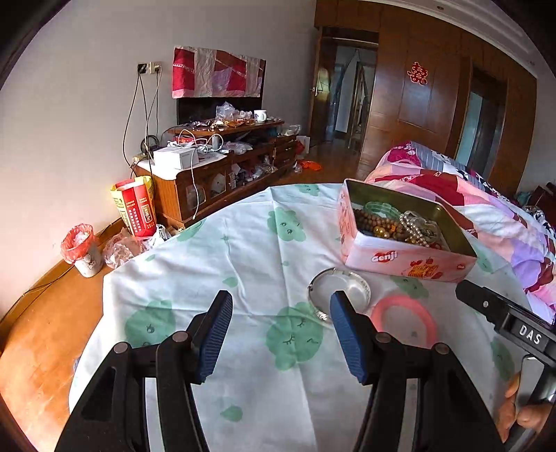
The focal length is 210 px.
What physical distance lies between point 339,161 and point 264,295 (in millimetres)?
2908

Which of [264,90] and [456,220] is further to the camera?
[264,90]

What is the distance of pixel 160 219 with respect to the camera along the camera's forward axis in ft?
3.841

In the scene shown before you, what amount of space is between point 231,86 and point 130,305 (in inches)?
64.33

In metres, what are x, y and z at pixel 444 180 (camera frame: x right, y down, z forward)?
(0.678, -0.245, 0.665)

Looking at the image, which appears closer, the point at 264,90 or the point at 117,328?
the point at 117,328

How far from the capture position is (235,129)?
45.32 inches

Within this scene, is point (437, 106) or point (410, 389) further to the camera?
point (437, 106)

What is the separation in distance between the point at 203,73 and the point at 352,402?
1.552 m

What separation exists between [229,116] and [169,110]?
412 mm

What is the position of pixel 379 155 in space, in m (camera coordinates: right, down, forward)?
(1.419, -1.199, 2.656)

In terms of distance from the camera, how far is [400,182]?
618 millimetres

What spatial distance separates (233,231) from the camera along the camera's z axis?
0.249 meters

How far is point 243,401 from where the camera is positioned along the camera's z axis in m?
0.110

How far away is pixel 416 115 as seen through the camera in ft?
6.725

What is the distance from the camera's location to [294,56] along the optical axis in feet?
6.069

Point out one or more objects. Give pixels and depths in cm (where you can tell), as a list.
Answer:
- red carton (136, 209): 97.8 cm
- small bin (82, 250)
- patchwork quilt (487, 209)
- pink tin box (407, 259): 21.0 cm
- silver bangle (313, 300)
- pink bangle (405, 322)

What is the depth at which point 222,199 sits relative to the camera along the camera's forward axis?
1.317 m
